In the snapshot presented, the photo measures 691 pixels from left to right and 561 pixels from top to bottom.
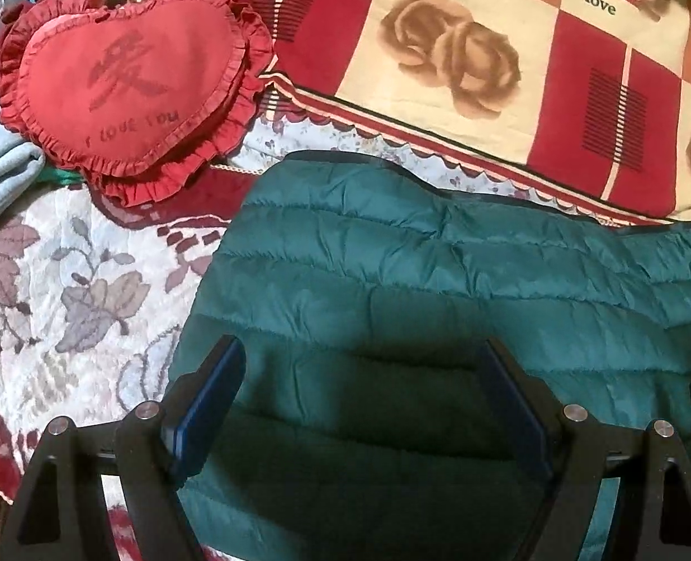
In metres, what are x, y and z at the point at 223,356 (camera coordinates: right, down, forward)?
(-0.038, 0.024, 0.102)

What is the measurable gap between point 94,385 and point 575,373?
13.43 inches

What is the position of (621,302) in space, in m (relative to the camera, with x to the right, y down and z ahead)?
(0.162, 0.016, 0.155)

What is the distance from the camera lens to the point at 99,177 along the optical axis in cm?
36.0

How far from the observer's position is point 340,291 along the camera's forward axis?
171 millimetres

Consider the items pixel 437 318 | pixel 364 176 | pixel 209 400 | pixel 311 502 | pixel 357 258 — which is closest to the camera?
pixel 209 400

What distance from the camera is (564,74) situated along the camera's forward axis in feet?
1.142

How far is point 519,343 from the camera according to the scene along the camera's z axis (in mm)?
143

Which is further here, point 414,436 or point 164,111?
point 164,111

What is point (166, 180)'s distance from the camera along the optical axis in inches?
16.51

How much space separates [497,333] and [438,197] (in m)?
0.109

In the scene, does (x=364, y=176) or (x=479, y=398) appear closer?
(x=479, y=398)

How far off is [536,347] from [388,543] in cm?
10.7

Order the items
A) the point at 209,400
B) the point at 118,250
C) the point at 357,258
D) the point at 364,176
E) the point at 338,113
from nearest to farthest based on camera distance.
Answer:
the point at 209,400 → the point at 357,258 → the point at 364,176 → the point at 118,250 → the point at 338,113

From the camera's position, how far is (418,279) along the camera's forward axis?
17.7 centimetres

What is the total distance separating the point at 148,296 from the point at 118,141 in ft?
0.719

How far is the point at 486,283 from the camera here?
171 millimetres

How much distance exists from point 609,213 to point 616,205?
1.8cm

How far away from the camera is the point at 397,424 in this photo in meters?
0.130

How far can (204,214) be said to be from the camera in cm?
41.3

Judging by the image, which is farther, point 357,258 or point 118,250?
point 118,250

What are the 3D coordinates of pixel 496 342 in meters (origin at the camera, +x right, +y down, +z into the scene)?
(0.049, 0.021, 0.104)

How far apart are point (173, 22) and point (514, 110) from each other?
0.504m
